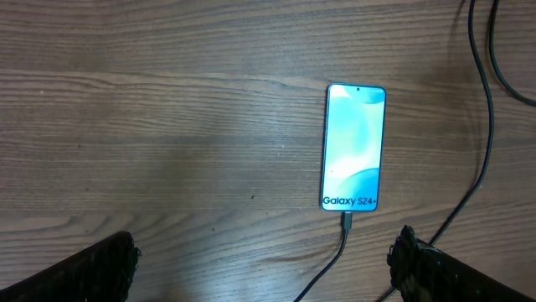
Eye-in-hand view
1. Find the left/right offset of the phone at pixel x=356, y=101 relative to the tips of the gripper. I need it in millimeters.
Right: 108 mm.
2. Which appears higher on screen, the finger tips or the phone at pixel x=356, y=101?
The phone at pixel x=356, y=101.
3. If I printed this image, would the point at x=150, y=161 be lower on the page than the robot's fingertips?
No.
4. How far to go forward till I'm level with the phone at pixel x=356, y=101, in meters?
~0.257 m.
